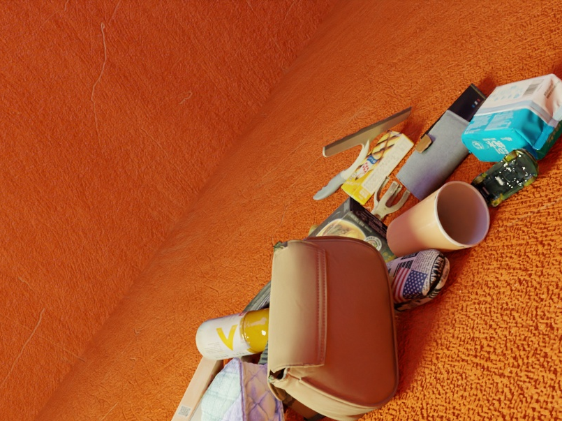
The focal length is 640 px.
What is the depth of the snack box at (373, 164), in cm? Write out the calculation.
Edges: (402, 133), (351, 197)
Physical size ≈ 14.5 cm
Apparent size = sqrt((402 - 351)^2 + (197 - 133)^2) = 82 px
Distance = focal length * physical size / apparent size = 640 * 14.5 / 82 = 113.2 cm
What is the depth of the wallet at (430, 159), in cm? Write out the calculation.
Edges: (467, 120), (407, 190)
Physical size ≈ 13.5 cm
Apparent size = sqrt((467 - 407)^2 + (190 - 120)^2) = 92 px
Distance = focal length * physical size / apparent size = 640 * 13.5 / 92 = 93.9 cm
